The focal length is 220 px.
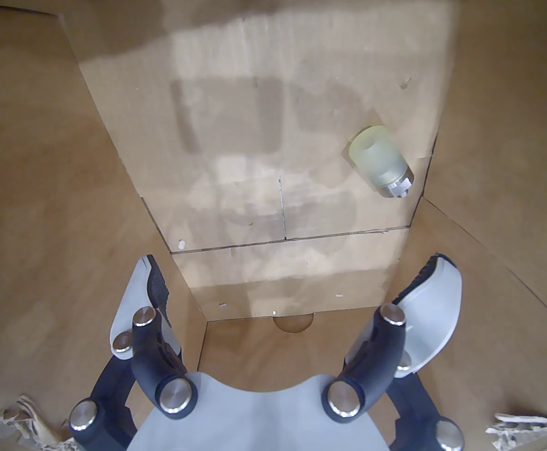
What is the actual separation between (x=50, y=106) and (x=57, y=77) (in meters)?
0.019

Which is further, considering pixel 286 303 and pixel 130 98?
pixel 286 303

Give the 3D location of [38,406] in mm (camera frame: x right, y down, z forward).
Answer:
(-100, 77, 80)

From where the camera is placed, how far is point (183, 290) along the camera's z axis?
9.14 inches

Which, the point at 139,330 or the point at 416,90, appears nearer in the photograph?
the point at 139,330

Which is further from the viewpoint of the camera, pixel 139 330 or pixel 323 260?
pixel 323 260

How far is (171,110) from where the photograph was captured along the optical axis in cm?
14.0

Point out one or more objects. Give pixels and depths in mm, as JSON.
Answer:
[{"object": "box", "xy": [38, 168], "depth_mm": 98}, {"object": "small pale bottle", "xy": [380, 164], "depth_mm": 149}]

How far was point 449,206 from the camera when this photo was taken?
5.93 inches

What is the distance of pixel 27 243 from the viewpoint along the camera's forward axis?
0.294ft

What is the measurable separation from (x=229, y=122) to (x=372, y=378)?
0.149 meters

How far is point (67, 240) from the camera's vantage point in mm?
110

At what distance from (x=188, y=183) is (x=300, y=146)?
3.51 inches

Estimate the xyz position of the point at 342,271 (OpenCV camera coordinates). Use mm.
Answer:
(70, 50, 231)

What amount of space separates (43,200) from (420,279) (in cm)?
17.1

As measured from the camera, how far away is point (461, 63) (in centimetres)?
12.1

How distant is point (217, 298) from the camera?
0.252 m

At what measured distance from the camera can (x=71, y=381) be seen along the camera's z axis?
9.9 centimetres
